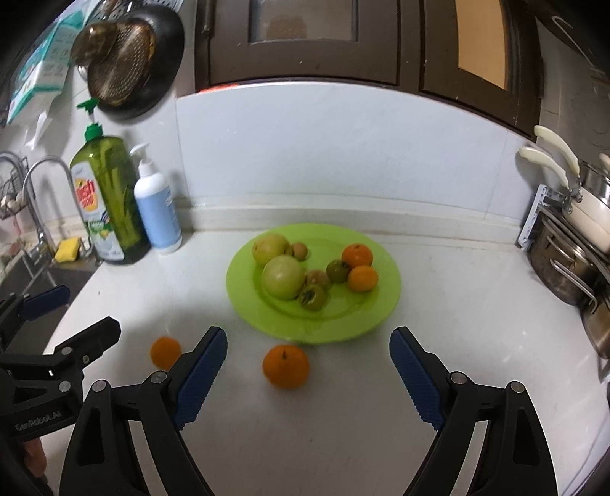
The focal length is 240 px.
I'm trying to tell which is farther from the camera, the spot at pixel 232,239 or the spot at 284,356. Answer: spot at pixel 232,239
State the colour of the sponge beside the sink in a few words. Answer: Yellow
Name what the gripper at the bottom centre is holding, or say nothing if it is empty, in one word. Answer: Nothing
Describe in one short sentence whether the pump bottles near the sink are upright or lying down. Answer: The pump bottles are standing upright.
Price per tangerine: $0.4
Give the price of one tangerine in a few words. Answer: $0.4 per tangerine
